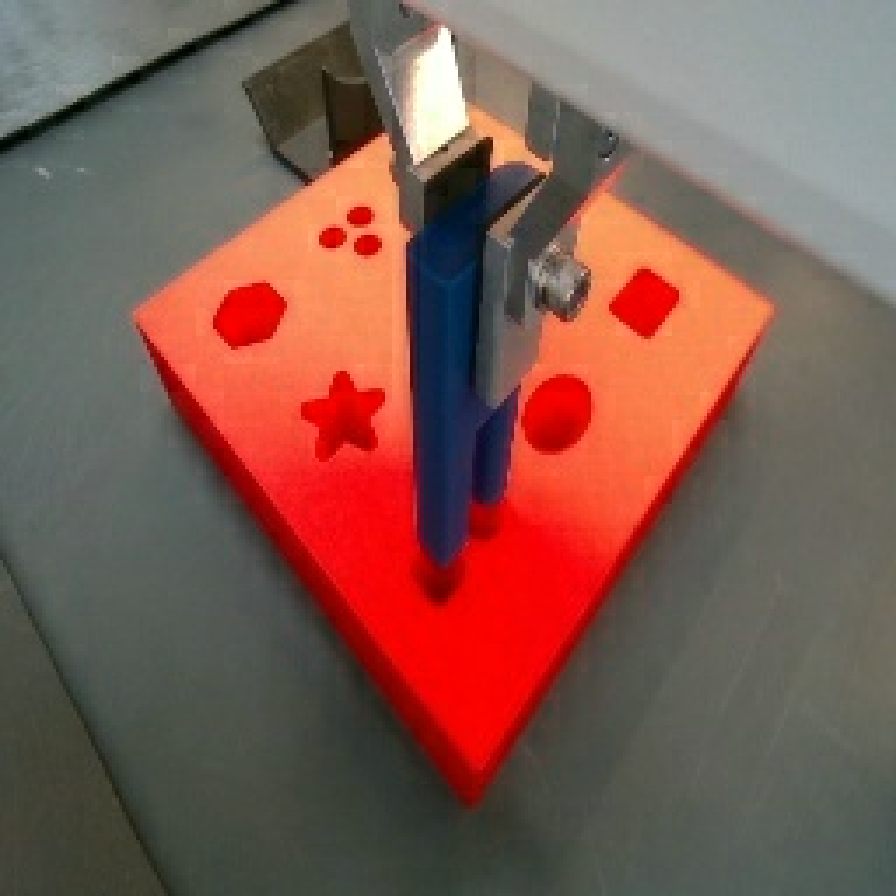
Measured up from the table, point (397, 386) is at 0.050 m.
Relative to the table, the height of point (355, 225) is 0.049 m.
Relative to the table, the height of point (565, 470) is 0.049 m.
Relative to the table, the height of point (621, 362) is 0.050 m.
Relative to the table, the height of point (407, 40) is 0.186 m.
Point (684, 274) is 0.050 m above the table.
